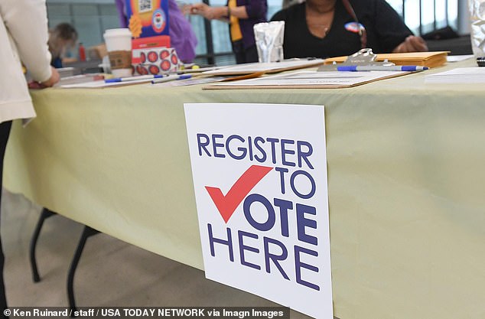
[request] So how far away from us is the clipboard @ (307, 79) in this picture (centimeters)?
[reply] Roughly 96.6 cm from the viewpoint.
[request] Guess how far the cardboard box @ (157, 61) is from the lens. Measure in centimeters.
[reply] 144.0 cm.
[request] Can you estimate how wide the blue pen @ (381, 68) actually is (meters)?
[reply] 0.008 m
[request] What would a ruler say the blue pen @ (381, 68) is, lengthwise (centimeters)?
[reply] Roughly 14.2 cm at its longest.
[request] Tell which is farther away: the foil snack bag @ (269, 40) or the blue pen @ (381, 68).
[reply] The foil snack bag is farther.
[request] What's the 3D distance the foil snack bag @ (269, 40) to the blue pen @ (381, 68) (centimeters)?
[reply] About 47.0 cm, straight-line.
